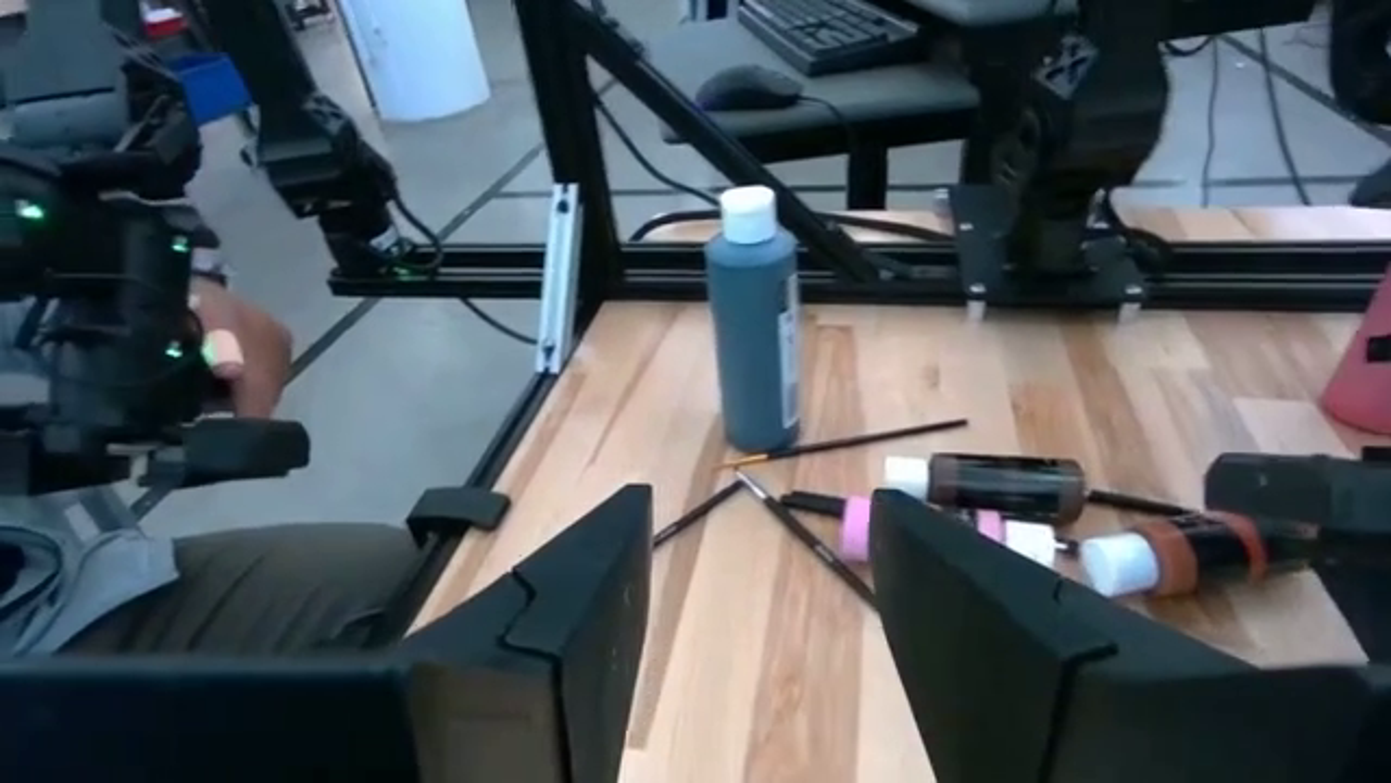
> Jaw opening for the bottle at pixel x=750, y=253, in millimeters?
Just about 46 millimeters.
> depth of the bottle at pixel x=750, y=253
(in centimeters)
I'd estimate 36.8 centimeters.
